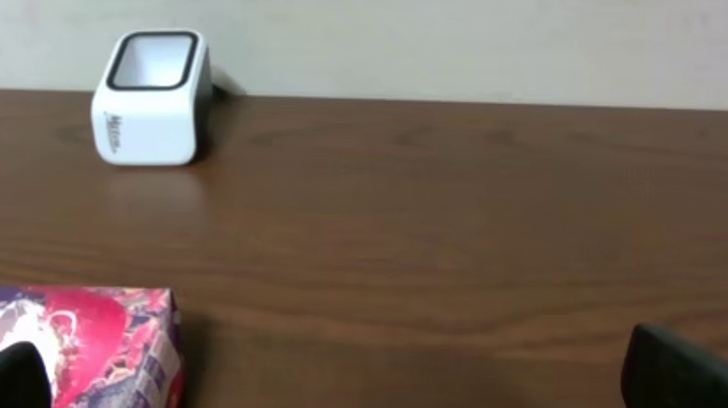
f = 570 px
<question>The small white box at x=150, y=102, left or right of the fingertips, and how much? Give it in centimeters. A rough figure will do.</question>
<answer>Left: 14 centimeters.</answer>
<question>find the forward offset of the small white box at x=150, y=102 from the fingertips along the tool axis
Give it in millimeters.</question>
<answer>377 millimeters.</answer>
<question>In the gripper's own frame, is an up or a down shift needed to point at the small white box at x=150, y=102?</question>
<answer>Down.</answer>
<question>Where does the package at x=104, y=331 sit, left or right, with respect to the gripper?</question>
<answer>Left.</answer>
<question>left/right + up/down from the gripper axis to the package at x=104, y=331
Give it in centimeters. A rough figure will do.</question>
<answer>Left: 10 centimeters, down: 9 centimeters.</answer>
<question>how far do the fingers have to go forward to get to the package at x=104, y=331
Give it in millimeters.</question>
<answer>128 millimeters.</answer>
